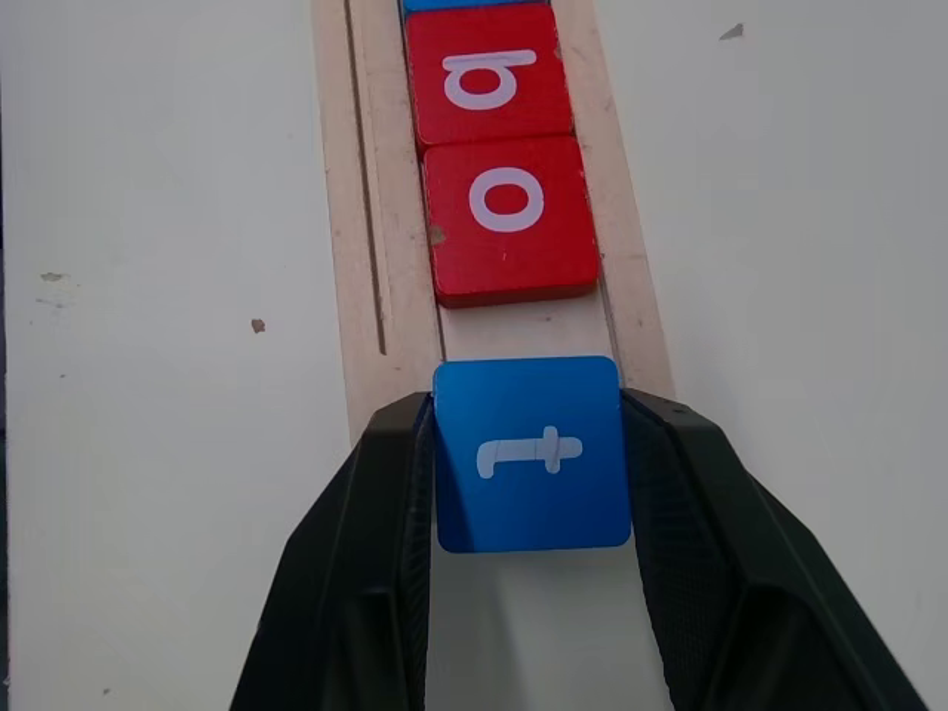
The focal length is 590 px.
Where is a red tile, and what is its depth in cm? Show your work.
Position in the image: (511, 233)
Endpoints: (428, 229), (589, 214)
Size in the image = √((589 - 428)² + (229 - 214)²) = 162 px
Physical size ≈ 3.0 cm
Depth = focal length · physical size / size in the image = 590 · 3.0 / 162 = 10.9 cm
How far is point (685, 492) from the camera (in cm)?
6.9
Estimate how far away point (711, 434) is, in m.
0.075
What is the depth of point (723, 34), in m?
0.144
